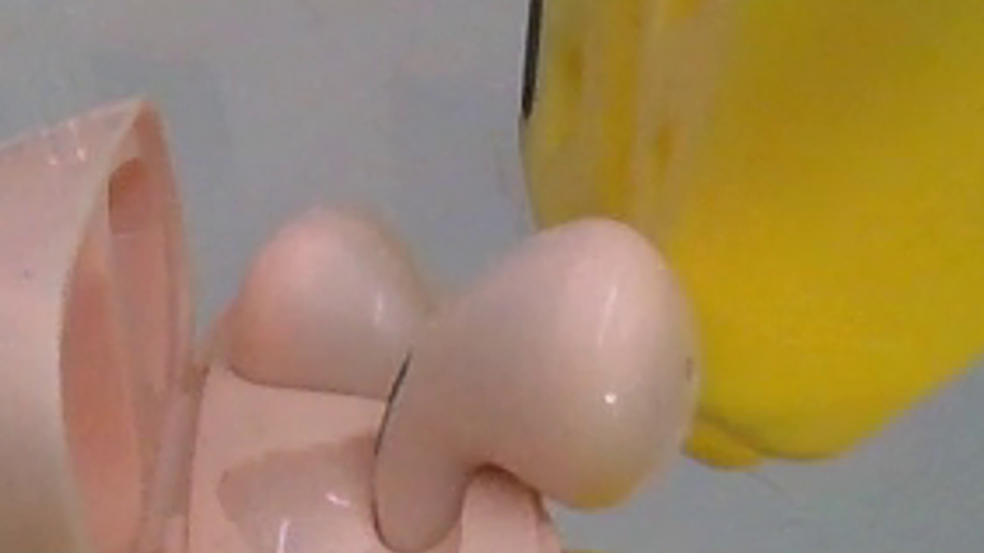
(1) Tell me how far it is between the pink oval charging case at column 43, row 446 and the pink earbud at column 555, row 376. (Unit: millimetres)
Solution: Best guess: 25 mm.
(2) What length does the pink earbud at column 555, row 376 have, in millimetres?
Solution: Probably 18 mm.
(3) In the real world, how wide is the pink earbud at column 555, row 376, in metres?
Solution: I'd put it at 0.012 m.
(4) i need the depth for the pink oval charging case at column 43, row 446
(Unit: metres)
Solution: Close to 0.062 m.
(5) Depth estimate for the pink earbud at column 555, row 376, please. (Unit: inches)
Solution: I'd estimate 2.7 in.
